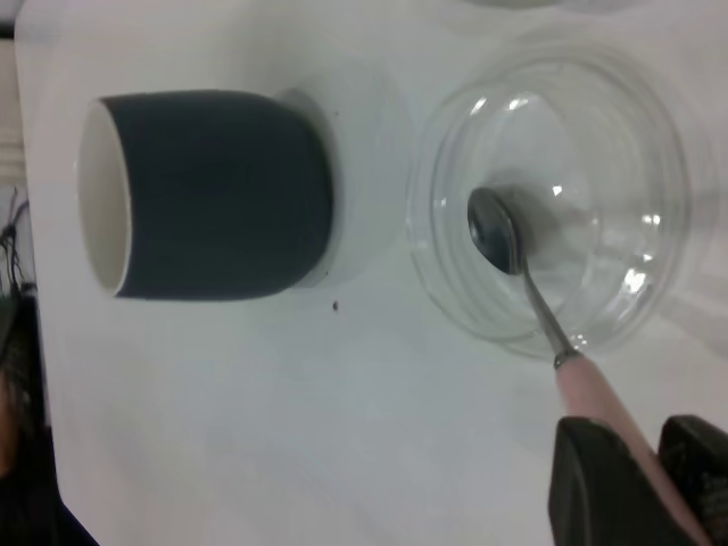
* **the spot at pixel <124, 393> or the spot at pixel <667, 389> farther away:** The spot at pixel <124, 393>
* **the spot at pixel <314, 447> ↔ the spot at pixel <473, 129> distance:** 7.0 inches
* **the spot at pixel <158, 447> / the spot at pixel <685, 352> distance:** 17.2 inches
* **the spot at pixel <314, 447> to the spot at pixel <473, 129> depth separation:** 4.3 inches
